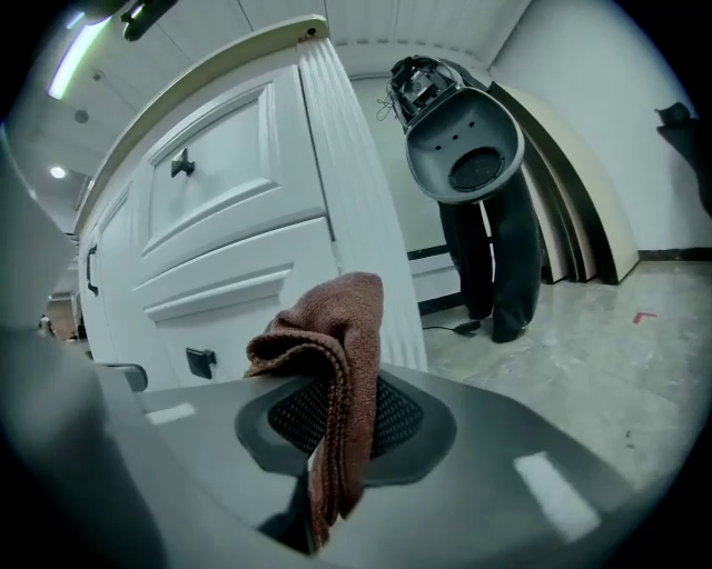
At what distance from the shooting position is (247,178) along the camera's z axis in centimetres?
12.3

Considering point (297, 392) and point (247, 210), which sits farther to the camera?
point (247, 210)

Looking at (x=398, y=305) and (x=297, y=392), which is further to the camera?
(x=398, y=305)

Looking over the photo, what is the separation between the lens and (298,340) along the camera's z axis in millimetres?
72

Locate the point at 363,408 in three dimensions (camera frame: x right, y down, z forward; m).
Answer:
(0.004, 0.066, 0.073)

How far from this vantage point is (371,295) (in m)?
0.094

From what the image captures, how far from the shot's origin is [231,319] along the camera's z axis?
0.127 meters

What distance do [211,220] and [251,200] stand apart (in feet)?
0.153

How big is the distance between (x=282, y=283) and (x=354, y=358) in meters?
0.078

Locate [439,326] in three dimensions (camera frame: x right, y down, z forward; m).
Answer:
(0.424, 0.235, 0.771)

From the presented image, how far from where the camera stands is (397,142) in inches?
48.24

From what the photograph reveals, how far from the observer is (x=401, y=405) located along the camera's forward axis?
2.52 inches

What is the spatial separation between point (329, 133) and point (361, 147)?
32 mm

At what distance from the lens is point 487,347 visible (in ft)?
1.655

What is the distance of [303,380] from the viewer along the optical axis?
70 mm

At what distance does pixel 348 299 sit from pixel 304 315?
2.7 centimetres

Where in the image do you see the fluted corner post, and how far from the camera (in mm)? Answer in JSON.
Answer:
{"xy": [356, 201], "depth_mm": 119}

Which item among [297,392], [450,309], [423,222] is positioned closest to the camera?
[297,392]
